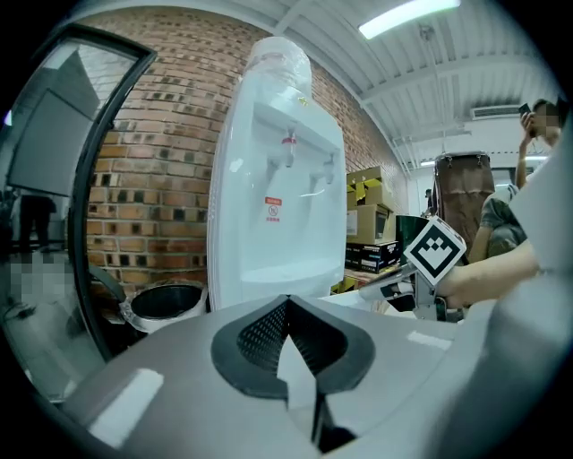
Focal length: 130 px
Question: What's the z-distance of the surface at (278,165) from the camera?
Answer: Approx. 24.3 cm.

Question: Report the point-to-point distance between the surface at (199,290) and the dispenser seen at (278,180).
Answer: Approx. 45.5 cm.

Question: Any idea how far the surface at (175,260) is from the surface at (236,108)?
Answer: Approx. 53.9 cm.

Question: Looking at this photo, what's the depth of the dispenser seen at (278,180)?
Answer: Approx. 24.4 cm.

